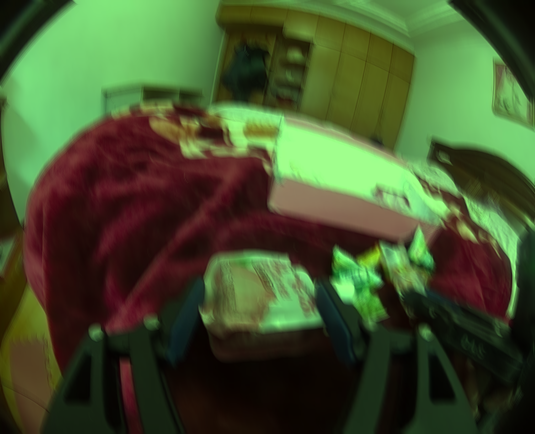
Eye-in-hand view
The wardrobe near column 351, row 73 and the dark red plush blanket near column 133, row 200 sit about 3174 millimetres from each other.
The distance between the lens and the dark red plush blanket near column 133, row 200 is 183 millimetres.
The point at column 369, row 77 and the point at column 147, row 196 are 3269 millimetres apart.
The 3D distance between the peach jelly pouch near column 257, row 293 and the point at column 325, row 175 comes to 325 millimetres.
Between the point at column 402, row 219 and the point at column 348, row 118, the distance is 2913 millimetres.
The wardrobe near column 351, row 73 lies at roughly 2042 millimetres from the camera.
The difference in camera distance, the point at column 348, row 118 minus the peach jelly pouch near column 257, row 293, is 2318 millimetres.
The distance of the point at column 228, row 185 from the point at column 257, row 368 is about 185 millimetres.
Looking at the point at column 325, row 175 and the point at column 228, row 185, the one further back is the point at column 325, row 175.
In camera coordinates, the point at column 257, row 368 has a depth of 108 millimetres.
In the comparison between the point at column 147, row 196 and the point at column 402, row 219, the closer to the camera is the point at column 147, row 196.
